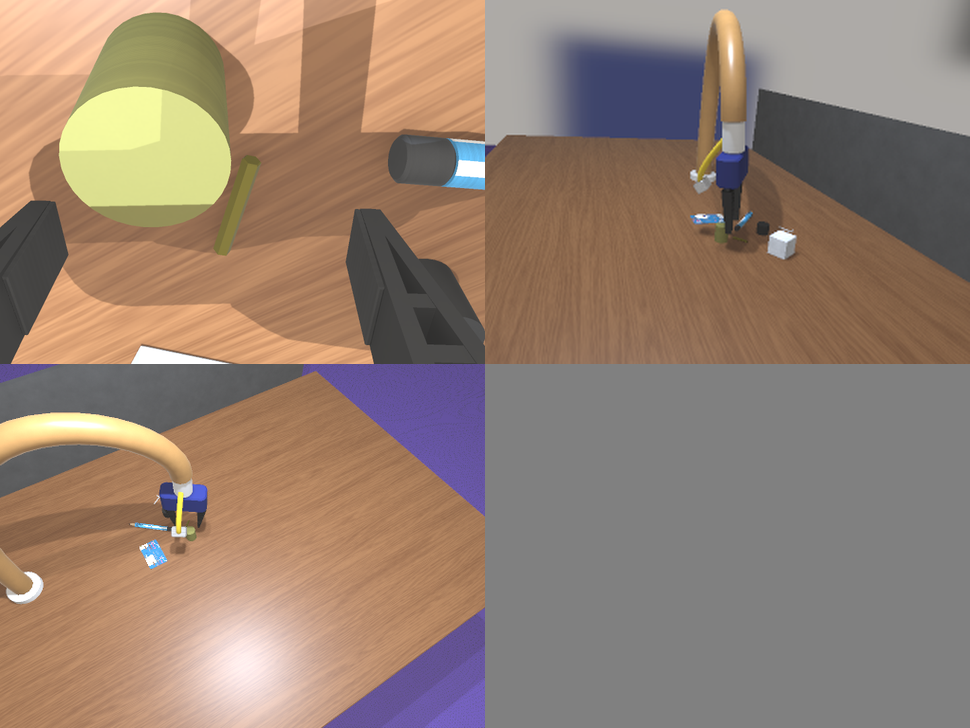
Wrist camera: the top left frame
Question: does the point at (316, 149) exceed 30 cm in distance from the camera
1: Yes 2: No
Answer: 2

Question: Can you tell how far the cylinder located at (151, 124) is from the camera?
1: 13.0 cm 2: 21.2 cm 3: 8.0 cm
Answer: 3

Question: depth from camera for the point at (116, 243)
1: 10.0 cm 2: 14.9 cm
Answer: 2

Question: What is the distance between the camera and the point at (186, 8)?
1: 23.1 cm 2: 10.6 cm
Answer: 2

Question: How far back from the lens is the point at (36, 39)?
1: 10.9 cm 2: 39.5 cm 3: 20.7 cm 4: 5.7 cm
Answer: 1

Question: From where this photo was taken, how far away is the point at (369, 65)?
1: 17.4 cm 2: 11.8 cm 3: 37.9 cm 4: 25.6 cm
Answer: 2

